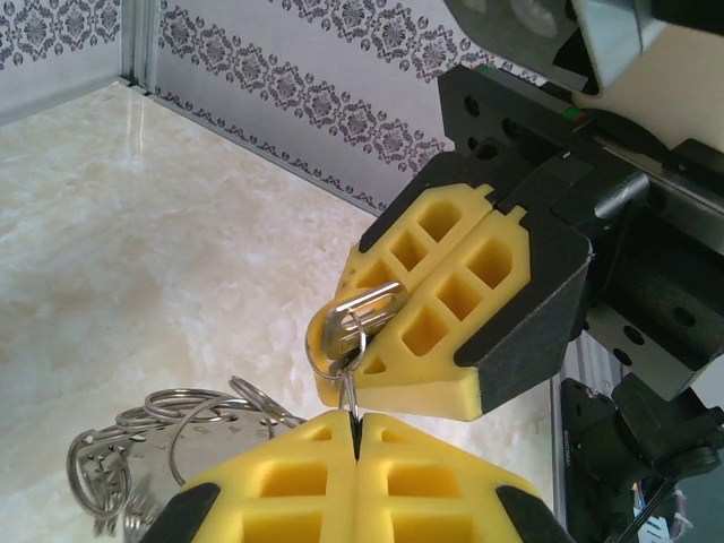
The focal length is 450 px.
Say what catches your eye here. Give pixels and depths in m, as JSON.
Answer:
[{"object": "key", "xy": [364, 308], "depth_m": 0.110}]

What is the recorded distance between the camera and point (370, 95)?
630 millimetres

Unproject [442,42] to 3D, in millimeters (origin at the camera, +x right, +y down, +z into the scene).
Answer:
(113, -296, 563)

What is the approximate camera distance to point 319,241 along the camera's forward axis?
1.837 ft

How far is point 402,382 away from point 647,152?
0.269ft

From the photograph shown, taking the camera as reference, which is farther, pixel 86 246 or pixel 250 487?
pixel 86 246

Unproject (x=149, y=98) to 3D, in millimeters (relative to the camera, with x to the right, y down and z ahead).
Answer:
(-312, -268, 672)

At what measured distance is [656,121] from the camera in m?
0.10

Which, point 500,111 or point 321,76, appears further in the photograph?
point 321,76

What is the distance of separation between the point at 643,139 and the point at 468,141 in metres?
0.05

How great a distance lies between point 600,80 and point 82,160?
56.6 centimetres

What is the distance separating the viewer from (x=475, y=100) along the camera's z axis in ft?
0.42

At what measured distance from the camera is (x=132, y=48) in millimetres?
670

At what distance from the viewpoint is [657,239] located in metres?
0.11

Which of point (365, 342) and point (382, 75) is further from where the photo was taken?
point (382, 75)

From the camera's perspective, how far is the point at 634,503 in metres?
0.44

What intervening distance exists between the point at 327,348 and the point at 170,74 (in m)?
0.74

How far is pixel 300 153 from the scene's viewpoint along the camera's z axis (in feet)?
2.36
